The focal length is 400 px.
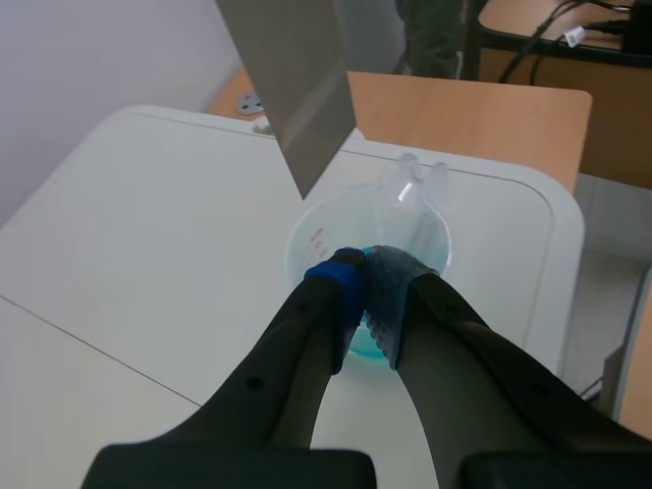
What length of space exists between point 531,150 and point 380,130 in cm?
24.0

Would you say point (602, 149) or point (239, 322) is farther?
point (602, 149)

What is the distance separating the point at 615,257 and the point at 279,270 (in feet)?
3.50

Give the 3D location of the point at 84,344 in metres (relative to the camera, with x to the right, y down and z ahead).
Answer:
(-0.210, 0.079, 0.340)

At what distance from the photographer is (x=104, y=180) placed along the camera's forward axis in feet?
1.48

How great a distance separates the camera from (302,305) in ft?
0.32

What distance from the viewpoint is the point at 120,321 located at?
13.53 inches

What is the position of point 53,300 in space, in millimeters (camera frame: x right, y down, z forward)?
(-260, 45, 374)

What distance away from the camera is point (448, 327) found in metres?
0.08

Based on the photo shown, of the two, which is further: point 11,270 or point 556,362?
point 11,270

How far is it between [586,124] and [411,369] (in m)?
0.66

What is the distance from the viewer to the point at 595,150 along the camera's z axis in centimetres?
80.8

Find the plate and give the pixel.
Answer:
[290,83]

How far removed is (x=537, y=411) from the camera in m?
0.06

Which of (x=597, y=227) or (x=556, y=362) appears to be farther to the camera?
(x=597, y=227)

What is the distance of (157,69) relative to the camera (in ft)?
2.27

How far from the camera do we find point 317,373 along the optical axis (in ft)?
0.30

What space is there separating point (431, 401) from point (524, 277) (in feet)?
0.73

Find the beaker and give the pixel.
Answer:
(429, 229)
